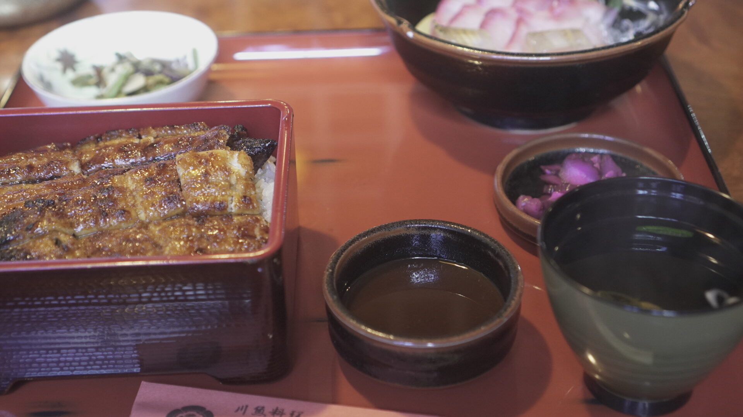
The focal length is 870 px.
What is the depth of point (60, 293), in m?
0.339
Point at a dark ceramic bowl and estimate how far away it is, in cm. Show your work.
Location: (432, 349)
Endpoints: (326, 302), (519, 306)
Size in pixels = √((519 - 326)² + (306 - 302)²) = 193 px
Actual size ≈ 7.9 cm
Depth = focal length × actual size / size in pixels = 870 × 7.9 / 193 = 35.6 cm
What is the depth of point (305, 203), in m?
0.457
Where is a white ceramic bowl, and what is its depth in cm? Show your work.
Location: (113, 42)
Endpoints: (21, 67), (215, 45)
Size in pixels = √((215 - 21)² + (67 - 45)²) = 195 px
Actual size ≈ 12.4 cm
Depth = focal length × actual size / size in pixels = 870 × 12.4 / 195 = 55.3 cm
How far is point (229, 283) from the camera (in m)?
0.337
